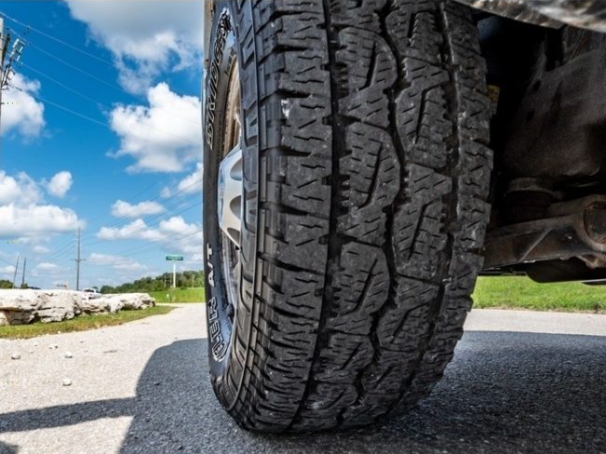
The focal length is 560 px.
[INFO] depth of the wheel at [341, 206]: 0.84 meters.
